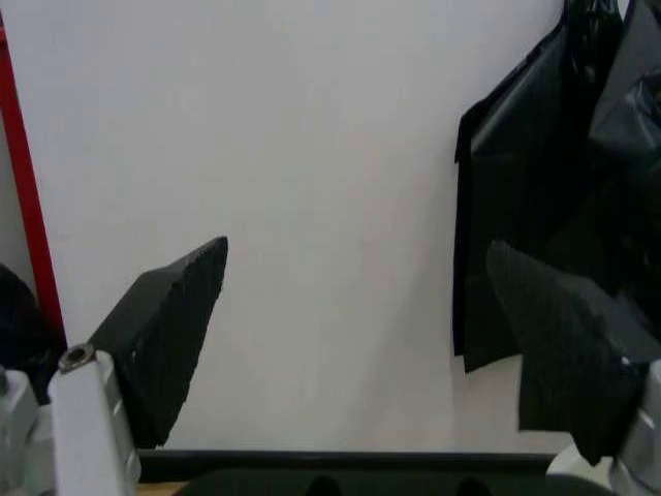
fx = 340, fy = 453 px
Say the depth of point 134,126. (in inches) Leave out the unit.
18

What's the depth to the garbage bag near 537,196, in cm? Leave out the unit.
45

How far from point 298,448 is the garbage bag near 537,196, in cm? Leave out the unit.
47

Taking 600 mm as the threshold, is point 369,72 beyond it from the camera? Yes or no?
no

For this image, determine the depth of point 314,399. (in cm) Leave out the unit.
56

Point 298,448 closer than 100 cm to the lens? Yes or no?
yes

